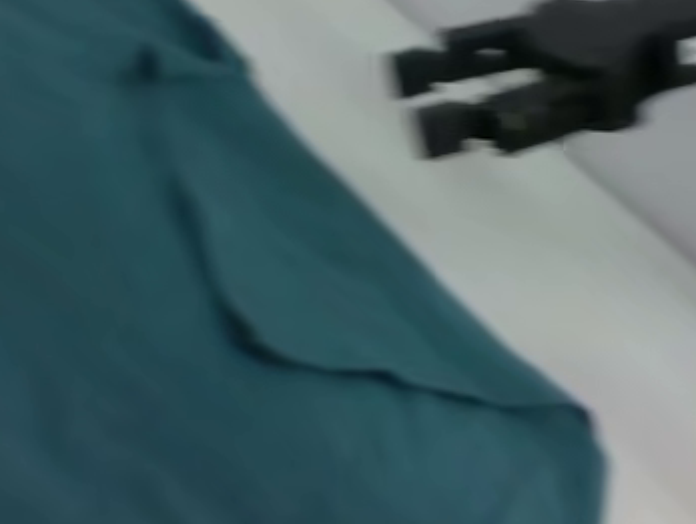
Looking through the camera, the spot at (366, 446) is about 434 mm away.
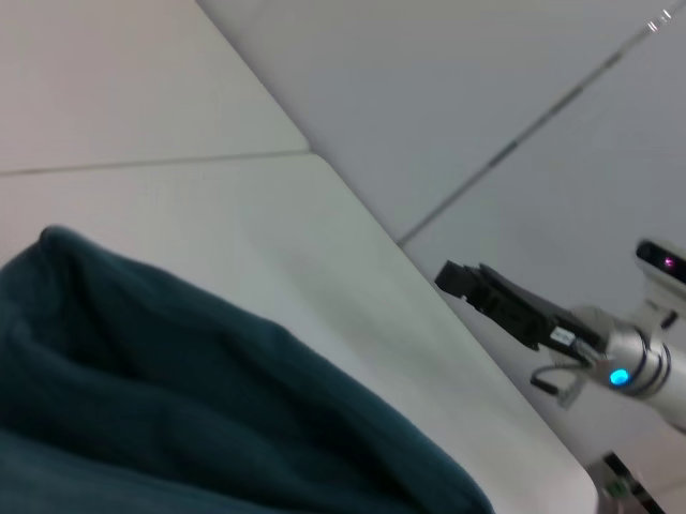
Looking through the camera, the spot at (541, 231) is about 793 mm away.
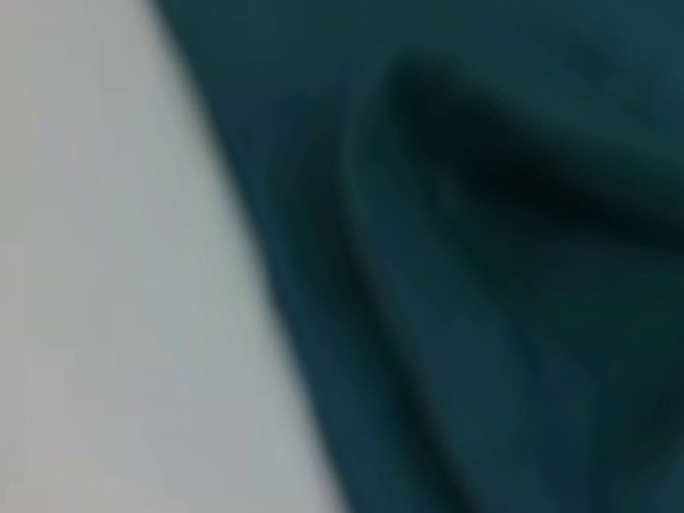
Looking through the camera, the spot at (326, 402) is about 269 mm away.
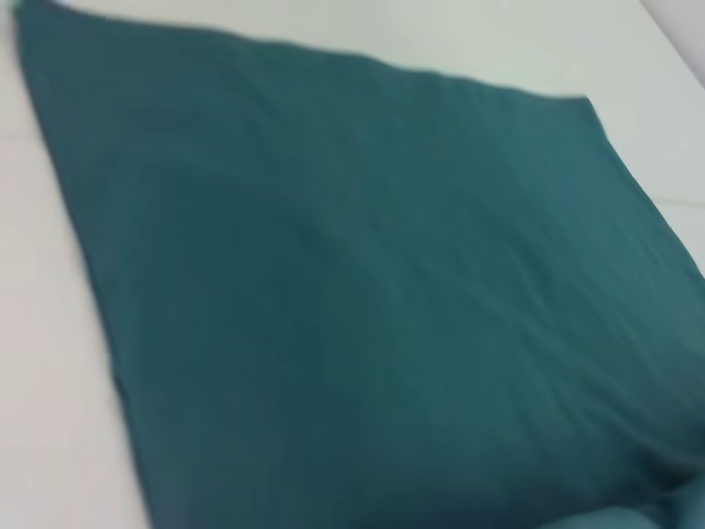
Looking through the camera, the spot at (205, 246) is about 332 mm away.
